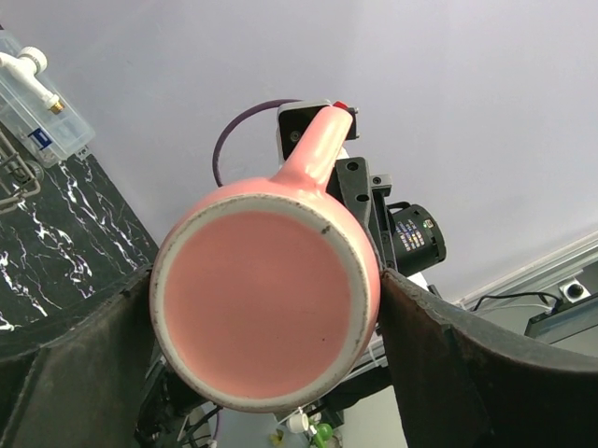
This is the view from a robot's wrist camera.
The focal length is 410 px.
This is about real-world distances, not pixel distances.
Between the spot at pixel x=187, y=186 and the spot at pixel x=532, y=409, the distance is 76.6 cm.
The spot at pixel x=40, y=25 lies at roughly 70.4 cm from the camera.
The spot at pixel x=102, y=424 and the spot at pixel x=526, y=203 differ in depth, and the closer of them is the spot at pixel x=102, y=424.
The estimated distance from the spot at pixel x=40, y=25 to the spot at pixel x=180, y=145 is 32.9 cm.
